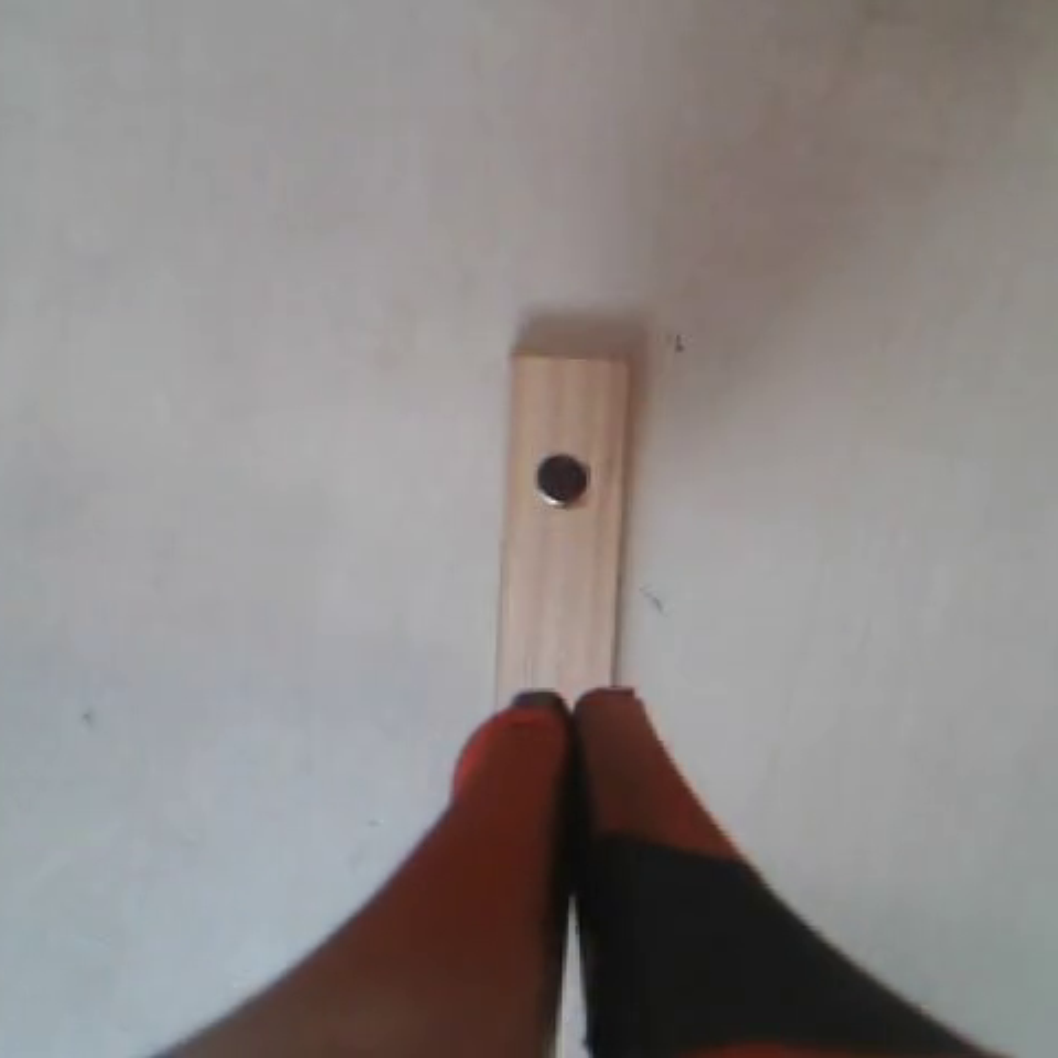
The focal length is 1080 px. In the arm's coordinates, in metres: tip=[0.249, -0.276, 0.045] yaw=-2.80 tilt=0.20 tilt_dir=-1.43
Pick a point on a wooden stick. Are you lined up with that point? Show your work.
Wooden stick: at (560, 556)
Spot straight below the gripper: (562, 635)
Offset right in the picture ≈ -0.001 m
Offset up in the picture ≈ 0.013 m
Picture right, in the arm's axes = (cos(yaw), sin(yaw)) = (cos(-2.80), sin(-2.80)) = (-0.942, -0.335)
Picture up, in the arm's axes = (-sin(yaw), cos(yaw)) = (0.335, -0.942)
Move = offset right * picture right + offset up * picture up = -0.001 * (-0.942, -0.335) + 0.013 * (0.335, -0.942) = (0.005, -0.012) m
Target = tip + move = (0.249, -0.276) + (0.005, -0.012) = (0.254, -0.288) m
Length of the move = sqrt(0.005^2 + (-0.012)^2) = 0.013 m
Lined up (within 0.02 m)? 0.013 < 0.02, so yes
